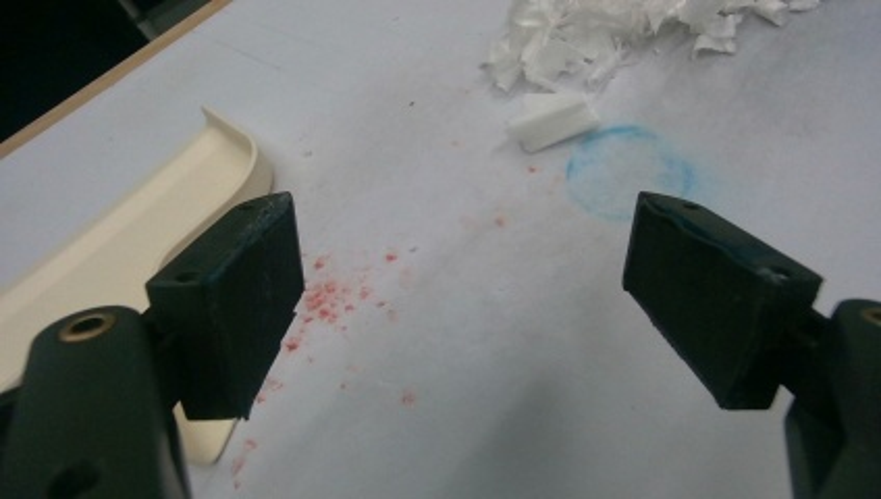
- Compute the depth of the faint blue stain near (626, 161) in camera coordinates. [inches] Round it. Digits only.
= 7
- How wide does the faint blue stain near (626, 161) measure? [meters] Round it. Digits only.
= 0.05
